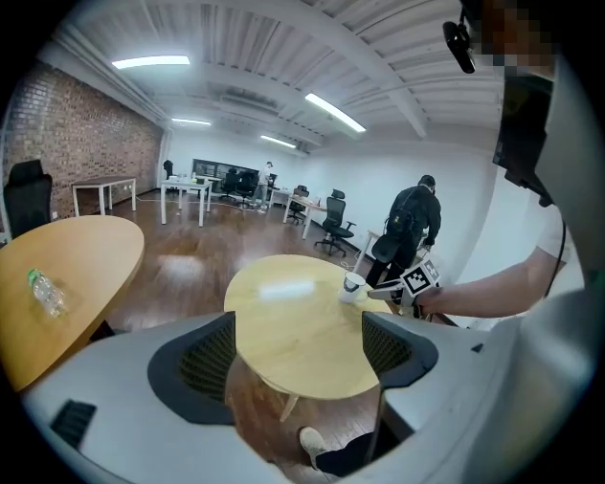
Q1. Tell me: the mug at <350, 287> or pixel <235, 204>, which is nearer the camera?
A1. the mug at <350, 287>

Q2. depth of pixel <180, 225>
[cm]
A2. 212.9 centimetres

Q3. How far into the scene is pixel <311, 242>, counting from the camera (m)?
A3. 3.135 metres

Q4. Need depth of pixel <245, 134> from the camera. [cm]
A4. 426.8 centimetres

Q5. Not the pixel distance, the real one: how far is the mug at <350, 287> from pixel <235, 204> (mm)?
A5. 5123 millimetres

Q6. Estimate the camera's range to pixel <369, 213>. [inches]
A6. 118.7 inches

